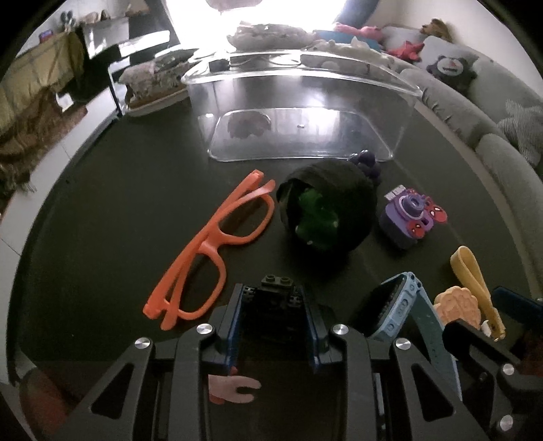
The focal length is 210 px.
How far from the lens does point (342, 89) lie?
13.6 centimetres

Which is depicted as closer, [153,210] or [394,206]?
[394,206]

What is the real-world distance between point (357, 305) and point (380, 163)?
0.543 feet

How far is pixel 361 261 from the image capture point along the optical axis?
5.68 inches

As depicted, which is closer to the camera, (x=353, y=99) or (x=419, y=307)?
(x=419, y=307)

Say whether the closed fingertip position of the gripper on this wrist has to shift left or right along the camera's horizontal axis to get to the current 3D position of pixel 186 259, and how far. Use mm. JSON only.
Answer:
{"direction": "left", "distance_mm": 53}

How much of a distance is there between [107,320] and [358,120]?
28.1 centimetres

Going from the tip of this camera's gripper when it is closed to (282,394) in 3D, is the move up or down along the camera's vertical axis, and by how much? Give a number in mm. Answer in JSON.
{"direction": "down", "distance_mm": 60}

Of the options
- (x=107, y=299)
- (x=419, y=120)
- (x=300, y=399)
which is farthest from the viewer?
(x=419, y=120)

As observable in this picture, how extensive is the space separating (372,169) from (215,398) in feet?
0.69

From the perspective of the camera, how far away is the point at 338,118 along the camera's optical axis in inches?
6.49

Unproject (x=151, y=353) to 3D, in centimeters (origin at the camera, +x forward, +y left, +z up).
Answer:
(6.0, 4.5, -4.4)

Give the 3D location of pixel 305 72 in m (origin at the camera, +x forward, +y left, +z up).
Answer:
(0.123, -0.026, 0.125)

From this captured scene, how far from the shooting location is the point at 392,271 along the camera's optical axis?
0.456ft

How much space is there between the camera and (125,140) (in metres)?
0.27

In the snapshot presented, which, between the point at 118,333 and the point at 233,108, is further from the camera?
the point at 233,108

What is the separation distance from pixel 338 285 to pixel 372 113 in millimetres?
158

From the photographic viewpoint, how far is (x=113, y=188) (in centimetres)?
20.0

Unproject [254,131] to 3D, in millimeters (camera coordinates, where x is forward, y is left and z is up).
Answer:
(180, 16, 98)

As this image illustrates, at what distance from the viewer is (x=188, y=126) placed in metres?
0.26

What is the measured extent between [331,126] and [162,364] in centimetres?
21.3

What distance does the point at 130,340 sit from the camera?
0.11 metres

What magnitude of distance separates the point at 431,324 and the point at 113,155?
1.399 ft

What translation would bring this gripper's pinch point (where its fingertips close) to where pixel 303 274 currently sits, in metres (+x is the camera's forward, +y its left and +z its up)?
(0.010, -0.022, 0.008)

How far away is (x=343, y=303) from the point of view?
12.9 centimetres

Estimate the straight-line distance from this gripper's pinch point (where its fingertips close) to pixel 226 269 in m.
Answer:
0.04

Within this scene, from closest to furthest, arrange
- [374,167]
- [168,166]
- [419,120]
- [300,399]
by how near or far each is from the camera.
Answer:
[300,399]
[374,167]
[168,166]
[419,120]
